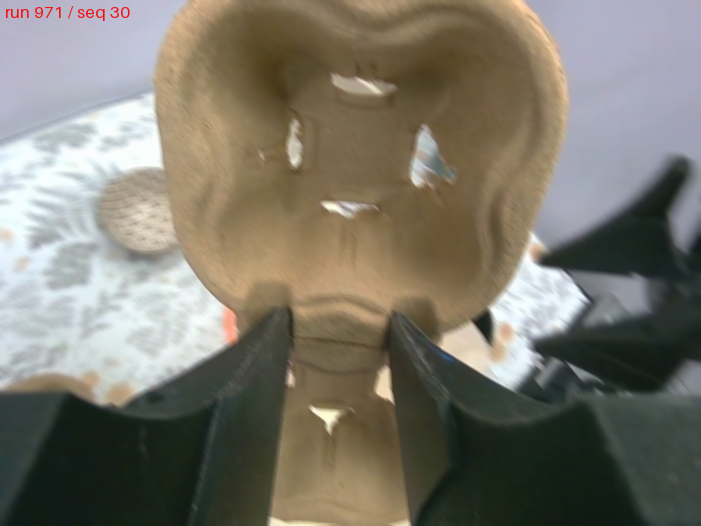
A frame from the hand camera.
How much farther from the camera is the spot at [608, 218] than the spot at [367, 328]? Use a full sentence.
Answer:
Relative to the camera, the spot at [608, 218] is deeper than the spot at [367, 328] by 0.177 m.
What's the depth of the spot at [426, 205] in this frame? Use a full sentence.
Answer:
The depth at the spot at [426, 205] is 0.157 m.
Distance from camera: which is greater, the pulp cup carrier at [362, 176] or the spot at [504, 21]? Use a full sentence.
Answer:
From the camera's viewpoint, the farther of the pulp cup carrier at [362, 176] and the spot at [504, 21] is the pulp cup carrier at [362, 176].
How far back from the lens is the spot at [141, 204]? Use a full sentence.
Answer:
The spot at [141, 204] appears at a camera distance of 0.560 m.
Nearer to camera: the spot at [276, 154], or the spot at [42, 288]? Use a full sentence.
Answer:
Between the spot at [42, 288] and the spot at [276, 154], the nearer to the camera turns out to be the spot at [276, 154].
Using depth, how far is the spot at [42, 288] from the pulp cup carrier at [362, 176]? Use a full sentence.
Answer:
Between the spot at [42, 288] and the pulp cup carrier at [362, 176], the distance is 0.513 m.
